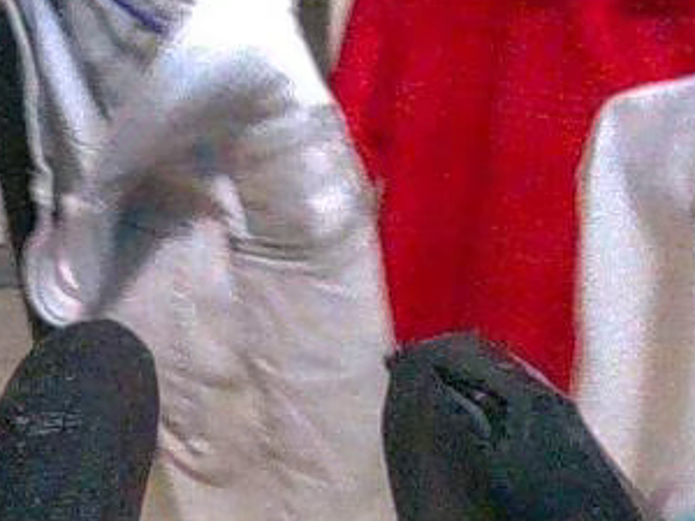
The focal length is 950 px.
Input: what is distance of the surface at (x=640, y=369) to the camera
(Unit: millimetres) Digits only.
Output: 444
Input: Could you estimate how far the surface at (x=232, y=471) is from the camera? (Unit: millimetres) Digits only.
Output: 524
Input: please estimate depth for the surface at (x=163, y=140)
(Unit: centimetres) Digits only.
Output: 40.2
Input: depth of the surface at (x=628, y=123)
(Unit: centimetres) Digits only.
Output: 40.1
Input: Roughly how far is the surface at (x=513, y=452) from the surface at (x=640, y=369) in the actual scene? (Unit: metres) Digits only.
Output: 0.389
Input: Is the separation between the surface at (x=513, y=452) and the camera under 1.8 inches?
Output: No
